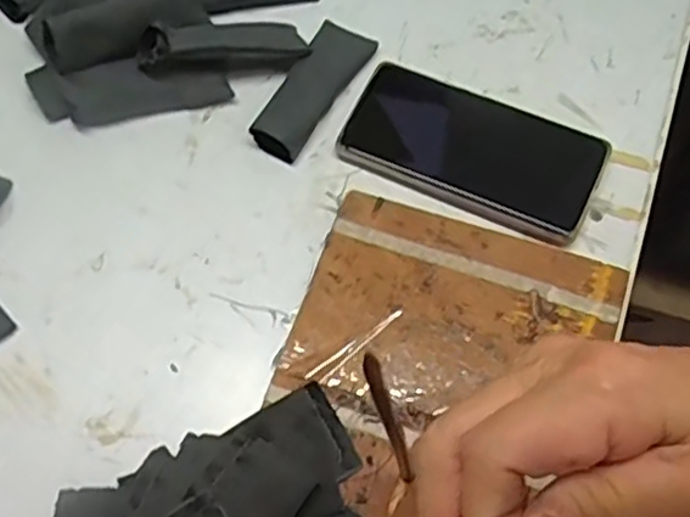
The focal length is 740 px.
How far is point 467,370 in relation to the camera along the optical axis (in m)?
0.41

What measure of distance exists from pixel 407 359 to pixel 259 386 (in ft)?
0.28

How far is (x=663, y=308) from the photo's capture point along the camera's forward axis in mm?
1002

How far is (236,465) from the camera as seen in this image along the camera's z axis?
38.2 centimetres

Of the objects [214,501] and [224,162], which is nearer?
[214,501]

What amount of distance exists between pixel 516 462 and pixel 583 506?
2.3 cm

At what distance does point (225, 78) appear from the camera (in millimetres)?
501

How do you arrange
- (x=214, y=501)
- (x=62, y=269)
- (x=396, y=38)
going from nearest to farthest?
(x=214, y=501) < (x=62, y=269) < (x=396, y=38)

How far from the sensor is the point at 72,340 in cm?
44.7

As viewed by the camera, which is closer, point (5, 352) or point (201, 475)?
point (201, 475)

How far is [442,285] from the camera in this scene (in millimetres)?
430

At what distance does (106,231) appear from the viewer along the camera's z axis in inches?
18.69

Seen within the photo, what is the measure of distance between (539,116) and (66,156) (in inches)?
11.97

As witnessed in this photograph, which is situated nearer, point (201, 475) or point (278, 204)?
point (201, 475)

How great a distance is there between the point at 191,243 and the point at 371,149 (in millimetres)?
126

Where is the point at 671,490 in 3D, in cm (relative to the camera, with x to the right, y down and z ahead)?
(8.5, 6.0, 18.2)

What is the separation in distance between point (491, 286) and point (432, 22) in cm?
20.2

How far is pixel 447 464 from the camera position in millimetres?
199

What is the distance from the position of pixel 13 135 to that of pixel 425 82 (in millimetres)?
269

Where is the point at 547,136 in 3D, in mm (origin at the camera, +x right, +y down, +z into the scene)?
(128, -76, 463)

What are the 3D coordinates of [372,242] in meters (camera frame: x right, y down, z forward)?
(0.018, -0.009, 0.446)

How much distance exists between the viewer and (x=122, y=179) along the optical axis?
1.597 feet

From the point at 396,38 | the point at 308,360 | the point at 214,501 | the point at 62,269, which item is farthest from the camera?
the point at 396,38
